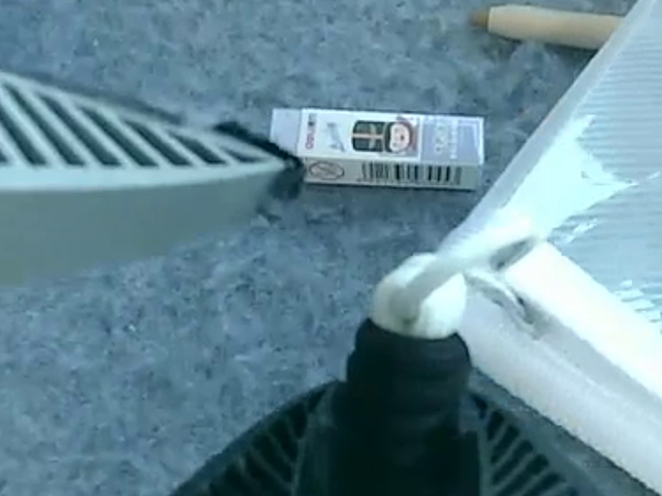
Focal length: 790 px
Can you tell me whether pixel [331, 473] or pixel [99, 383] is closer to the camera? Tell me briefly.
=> Pixel [331, 473] is in front.
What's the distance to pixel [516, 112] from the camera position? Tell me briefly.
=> About 24.2 cm from the camera.
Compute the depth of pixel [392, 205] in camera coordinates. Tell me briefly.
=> It's roughly 23.0 cm from the lens.
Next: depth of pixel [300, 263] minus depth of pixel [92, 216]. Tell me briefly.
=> Pixel [300, 263] is farther by 13.2 cm.
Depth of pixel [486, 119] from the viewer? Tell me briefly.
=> Around 24.2 cm.
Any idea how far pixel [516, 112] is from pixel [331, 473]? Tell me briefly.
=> 15.9 cm
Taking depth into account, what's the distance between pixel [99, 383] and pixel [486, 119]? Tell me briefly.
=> That's roughly 13.3 cm.
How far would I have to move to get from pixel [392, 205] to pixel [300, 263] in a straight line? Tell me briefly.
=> It's about 3.2 cm.
